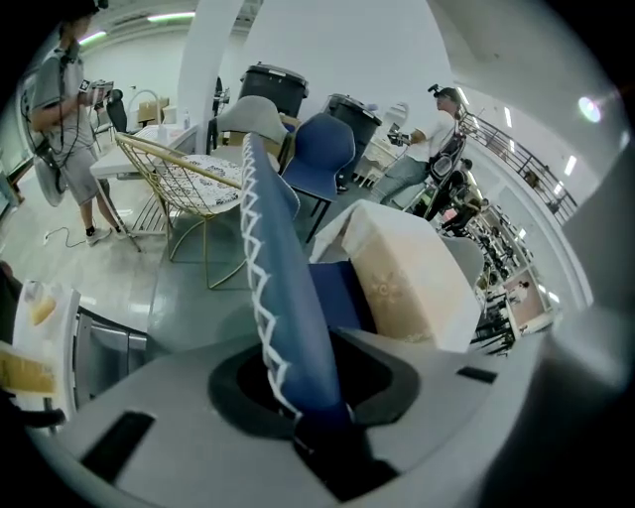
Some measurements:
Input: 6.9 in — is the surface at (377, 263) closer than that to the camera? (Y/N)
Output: N
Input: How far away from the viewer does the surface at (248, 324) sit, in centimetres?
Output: Close to 70.0 cm.
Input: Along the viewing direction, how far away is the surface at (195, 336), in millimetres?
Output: That's 556 mm.
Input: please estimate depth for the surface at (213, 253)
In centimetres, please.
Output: 82.0 cm.
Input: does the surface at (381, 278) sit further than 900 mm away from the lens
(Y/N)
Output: N
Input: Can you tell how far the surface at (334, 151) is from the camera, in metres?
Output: 0.963 m or so.
